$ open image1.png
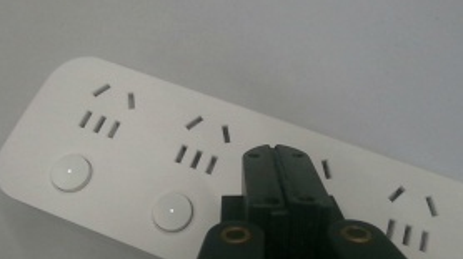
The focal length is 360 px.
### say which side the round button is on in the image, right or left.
Left.

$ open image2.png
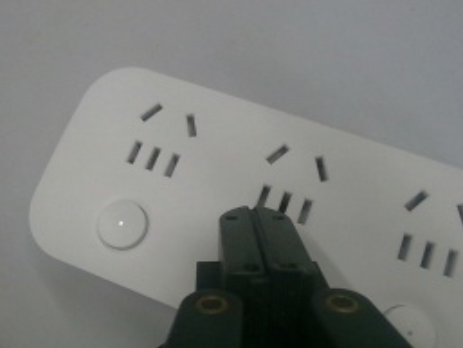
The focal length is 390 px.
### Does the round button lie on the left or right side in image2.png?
Left.

